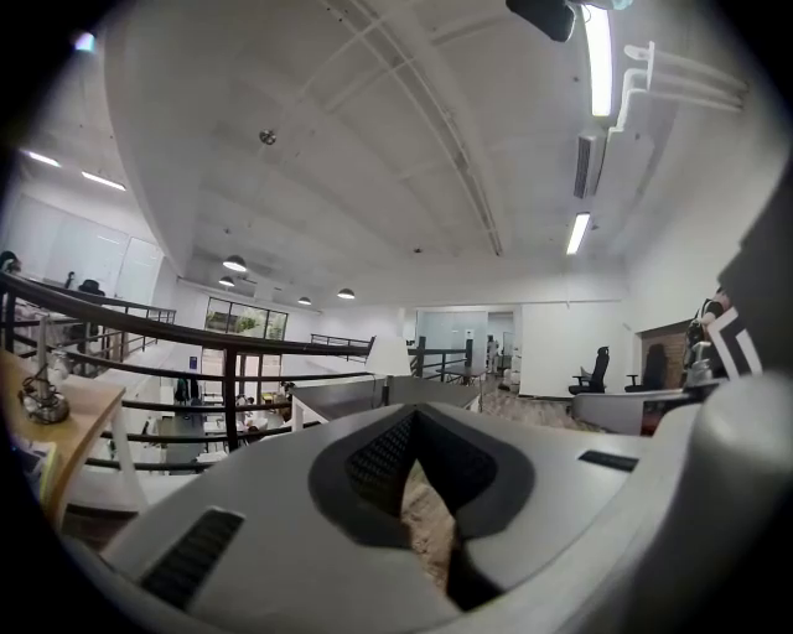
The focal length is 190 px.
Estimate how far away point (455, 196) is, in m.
2.93
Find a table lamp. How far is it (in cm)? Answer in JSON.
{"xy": [387, 359], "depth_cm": 77.0}
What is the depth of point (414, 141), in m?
1.98
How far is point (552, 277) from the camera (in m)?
3.54
